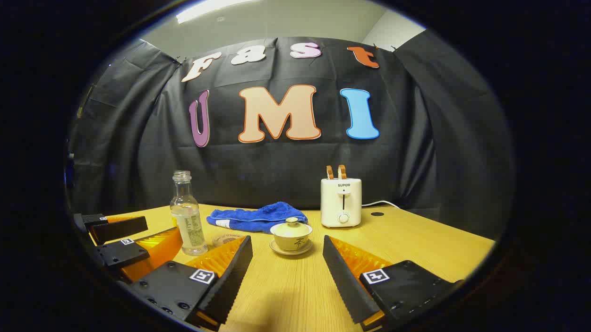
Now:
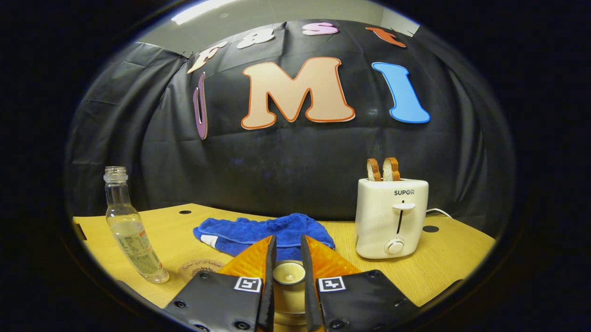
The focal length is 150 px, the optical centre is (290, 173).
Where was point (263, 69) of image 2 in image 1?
[255, 93]
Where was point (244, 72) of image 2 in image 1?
[241, 93]
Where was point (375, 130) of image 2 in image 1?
[334, 145]
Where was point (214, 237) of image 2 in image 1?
[227, 220]
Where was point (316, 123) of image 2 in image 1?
[293, 140]
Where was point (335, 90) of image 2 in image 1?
[308, 115]
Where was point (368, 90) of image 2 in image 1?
[333, 115]
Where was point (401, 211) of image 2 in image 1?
[343, 195]
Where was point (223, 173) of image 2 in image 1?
[220, 175]
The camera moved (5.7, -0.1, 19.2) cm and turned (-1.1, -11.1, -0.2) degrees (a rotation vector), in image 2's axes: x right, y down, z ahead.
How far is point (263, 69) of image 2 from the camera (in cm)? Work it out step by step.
In image 1: (255, 93)
Lens distortion: too large to triangulate
Depth ≈ 45.8 cm
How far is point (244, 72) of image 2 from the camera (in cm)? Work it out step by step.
In image 1: (241, 93)
Lens distortion: too large to triangulate
Depth ≈ 47.8 cm
